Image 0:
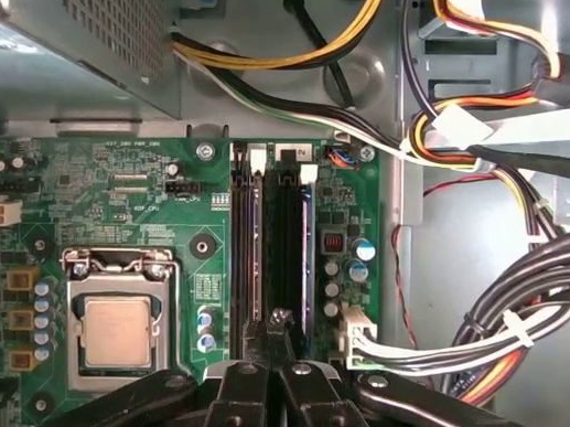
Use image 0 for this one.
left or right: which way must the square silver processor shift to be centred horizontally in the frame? right
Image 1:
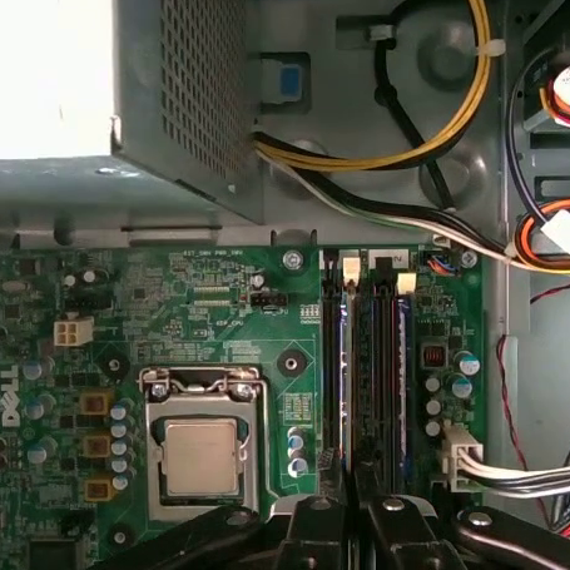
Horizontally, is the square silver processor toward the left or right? left
